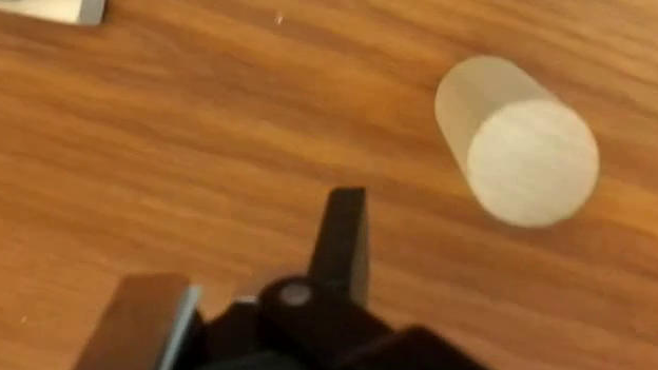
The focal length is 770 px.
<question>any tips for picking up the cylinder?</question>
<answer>grip it gently around its sides</answer>
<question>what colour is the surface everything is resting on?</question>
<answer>it's a warm brown.</answer>
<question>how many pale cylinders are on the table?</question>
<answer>there's just one.</answer>
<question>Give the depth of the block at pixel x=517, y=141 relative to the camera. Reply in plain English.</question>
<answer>Close to 17.3 cm.</answer>
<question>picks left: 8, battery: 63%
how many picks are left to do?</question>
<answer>there are 8 picks left.</answer>
